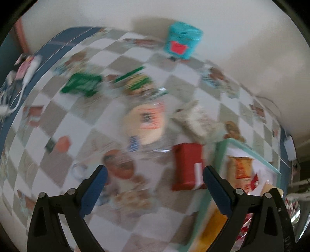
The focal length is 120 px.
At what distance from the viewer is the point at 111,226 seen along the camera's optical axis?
0.134 m

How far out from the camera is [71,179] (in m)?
0.146

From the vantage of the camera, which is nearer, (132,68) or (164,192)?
(164,192)

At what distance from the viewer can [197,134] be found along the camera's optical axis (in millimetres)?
188

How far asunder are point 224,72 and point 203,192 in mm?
343

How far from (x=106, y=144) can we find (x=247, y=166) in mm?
246

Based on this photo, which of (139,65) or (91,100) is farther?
(139,65)

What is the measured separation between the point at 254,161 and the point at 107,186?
0.314 metres

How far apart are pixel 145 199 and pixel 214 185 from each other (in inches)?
4.48

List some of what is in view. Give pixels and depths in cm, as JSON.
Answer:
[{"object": "red packet", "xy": [187, 166], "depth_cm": 15.7}]

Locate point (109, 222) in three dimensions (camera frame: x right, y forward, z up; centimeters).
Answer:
(-6.9, 13.6, -13.7)

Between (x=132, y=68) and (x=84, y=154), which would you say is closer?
(x=84, y=154)

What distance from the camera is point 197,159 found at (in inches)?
6.49

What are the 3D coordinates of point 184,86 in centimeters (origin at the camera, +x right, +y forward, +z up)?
(6.5, 23.8, 10.0)

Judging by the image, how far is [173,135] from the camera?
7.82 inches

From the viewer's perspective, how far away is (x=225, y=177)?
18.5 centimetres

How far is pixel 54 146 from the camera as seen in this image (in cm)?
15.4

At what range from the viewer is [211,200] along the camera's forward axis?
0.143m
